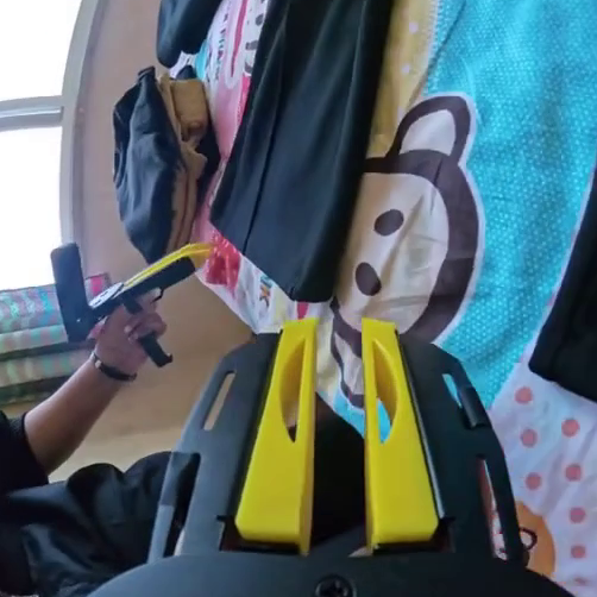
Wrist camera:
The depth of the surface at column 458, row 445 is 0.07 m.
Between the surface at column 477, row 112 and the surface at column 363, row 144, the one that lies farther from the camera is the surface at column 363, row 144.
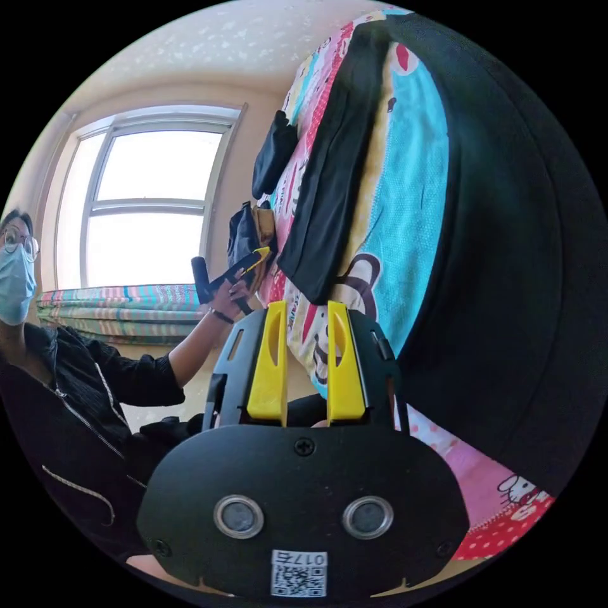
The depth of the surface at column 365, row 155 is 0.21 m.
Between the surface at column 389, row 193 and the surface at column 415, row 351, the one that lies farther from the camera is the surface at column 389, row 193.
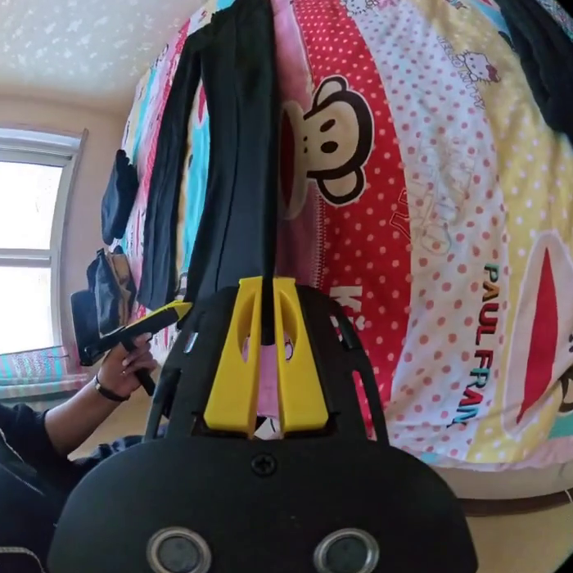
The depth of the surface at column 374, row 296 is 0.21 m.
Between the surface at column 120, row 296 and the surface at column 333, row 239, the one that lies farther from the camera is the surface at column 120, row 296.
